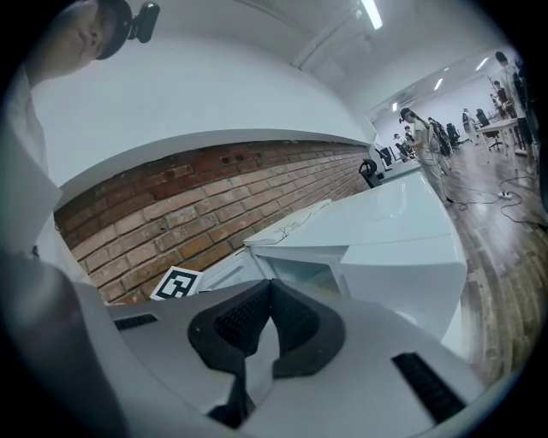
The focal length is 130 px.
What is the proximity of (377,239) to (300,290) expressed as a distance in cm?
8.9

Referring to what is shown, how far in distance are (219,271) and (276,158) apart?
0.657 metres

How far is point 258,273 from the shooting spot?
1.343 feet

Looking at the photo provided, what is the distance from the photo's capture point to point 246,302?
7.5 centimetres

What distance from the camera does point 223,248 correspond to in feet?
1.549

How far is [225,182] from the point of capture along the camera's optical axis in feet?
1.754

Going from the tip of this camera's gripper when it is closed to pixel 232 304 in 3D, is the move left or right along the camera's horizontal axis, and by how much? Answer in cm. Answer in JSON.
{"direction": "left", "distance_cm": 1.8}

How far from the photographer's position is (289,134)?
0.706m

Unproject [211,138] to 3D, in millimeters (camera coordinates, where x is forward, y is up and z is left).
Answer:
(434, 314, 251)

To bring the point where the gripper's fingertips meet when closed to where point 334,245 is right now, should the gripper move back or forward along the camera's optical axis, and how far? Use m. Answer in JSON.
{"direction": "forward", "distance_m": 0.036}

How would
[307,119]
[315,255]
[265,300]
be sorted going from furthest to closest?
1. [307,119]
2. [315,255]
3. [265,300]

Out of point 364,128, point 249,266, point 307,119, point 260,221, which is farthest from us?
point 364,128

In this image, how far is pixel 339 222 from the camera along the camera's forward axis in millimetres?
197

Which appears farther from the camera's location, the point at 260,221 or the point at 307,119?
the point at 307,119

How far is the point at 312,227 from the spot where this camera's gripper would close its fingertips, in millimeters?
170

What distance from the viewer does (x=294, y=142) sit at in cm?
86.2

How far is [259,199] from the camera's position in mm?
609

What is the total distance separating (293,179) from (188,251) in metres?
0.657

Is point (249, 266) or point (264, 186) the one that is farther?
point (264, 186)

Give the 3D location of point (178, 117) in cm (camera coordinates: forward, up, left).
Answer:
(32.3, 35.2, 33.8)

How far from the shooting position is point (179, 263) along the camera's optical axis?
1.235ft

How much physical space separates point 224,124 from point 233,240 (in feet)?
1.526

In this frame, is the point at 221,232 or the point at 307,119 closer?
the point at 221,232

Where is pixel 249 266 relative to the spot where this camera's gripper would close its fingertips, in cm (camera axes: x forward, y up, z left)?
(29.1, -10.5, 7.4)

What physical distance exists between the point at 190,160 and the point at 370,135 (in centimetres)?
332.4

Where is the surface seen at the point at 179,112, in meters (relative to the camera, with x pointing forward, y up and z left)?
(0.325, 0.379, 0.344)

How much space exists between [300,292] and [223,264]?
0.332 m
